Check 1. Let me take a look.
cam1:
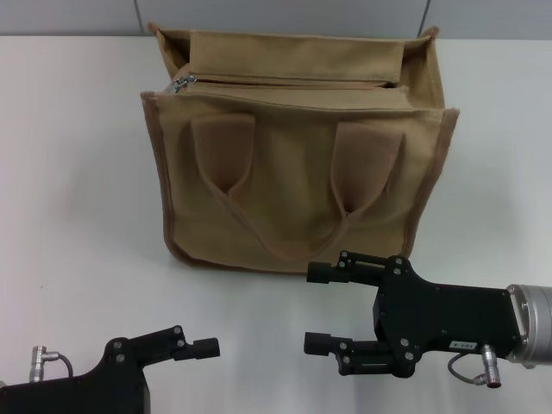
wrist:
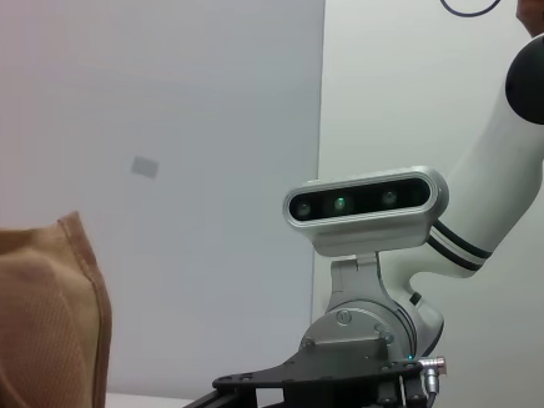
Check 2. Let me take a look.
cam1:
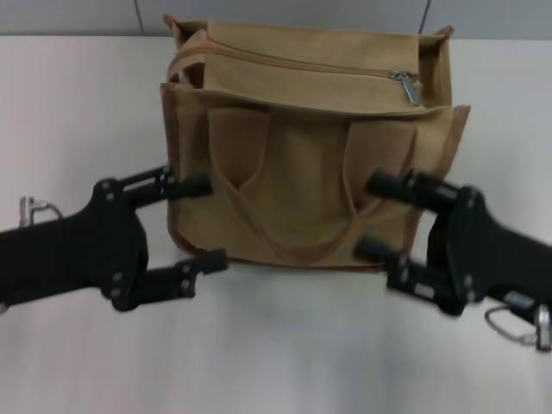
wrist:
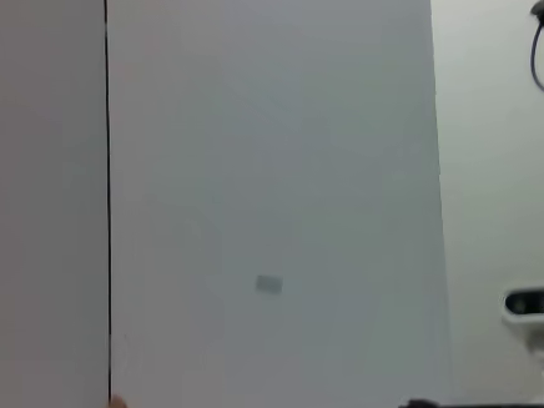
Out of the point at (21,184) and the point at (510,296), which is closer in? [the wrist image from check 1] Going with the point at (21,184).
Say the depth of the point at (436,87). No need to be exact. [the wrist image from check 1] Somewhere near 73 inches.
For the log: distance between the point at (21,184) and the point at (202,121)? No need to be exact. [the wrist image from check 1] 9 inches
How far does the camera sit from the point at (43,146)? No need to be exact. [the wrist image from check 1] 36 inches or so.
